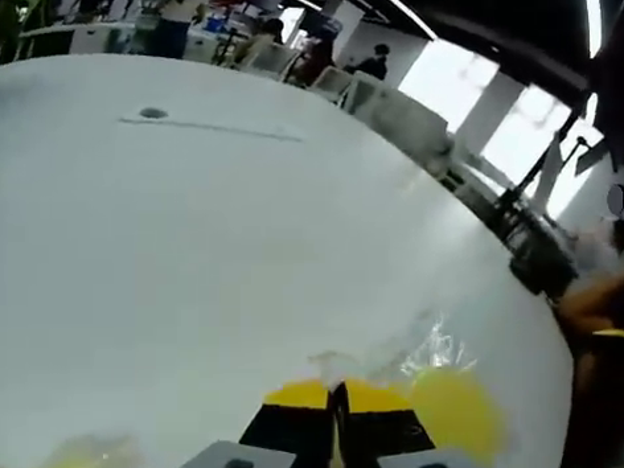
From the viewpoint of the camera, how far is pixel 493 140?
3.612 meters

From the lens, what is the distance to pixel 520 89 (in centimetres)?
312.5

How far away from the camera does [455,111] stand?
4.013m

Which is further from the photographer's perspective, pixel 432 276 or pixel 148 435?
pixel 432 276

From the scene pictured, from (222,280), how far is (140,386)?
0.085m

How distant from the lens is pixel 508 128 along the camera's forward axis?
3.398m

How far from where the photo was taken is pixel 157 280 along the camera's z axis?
146mm

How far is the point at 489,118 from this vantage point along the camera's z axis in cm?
360.3

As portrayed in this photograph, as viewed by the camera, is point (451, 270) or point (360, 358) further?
point (451, 270)

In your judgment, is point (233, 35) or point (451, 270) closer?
point (451, 270)

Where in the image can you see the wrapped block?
(458,411)

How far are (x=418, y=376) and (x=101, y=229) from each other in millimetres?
242

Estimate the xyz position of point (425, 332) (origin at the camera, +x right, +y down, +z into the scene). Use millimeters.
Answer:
(93, 82, 209)

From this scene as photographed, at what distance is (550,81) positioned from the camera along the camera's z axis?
8.093 feet

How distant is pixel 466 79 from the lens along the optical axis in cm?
377.3

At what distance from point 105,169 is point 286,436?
0.246 metres

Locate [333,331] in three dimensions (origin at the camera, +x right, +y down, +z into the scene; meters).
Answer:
(0.014, 0.063, 0.174)

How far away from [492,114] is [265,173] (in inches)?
188.21
